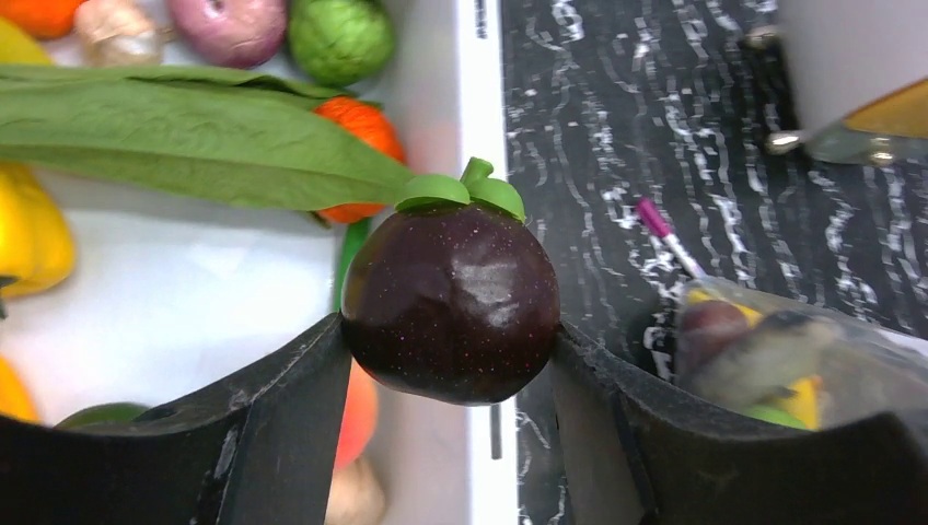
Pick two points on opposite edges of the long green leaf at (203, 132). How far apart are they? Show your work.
True span ≈ 6.1 cm
Edge pixels: (191, 195), (212, 90)
Span in the image = √((212 − 191)² + (195 − 90)²) = 107 px
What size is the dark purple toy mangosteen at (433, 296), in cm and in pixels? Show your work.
True span ≈ 5.7 cm
Edge pixels: (348, 275), (557, 327)
Span in the image = √((557 − 348)² + (327 − 275)²) = 215 px
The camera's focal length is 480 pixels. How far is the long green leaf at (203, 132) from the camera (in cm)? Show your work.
Depth = focal length × true span / span in the image = 480 × 6.1 / 107 = 27.4 cm
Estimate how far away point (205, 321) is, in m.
0.31
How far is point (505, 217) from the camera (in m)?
0.13
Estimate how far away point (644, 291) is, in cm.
42.9
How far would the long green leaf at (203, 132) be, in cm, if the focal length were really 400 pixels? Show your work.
Depth = focal length × true span / span in the image = 400 × 6.1 / 107 = 22.8 cm
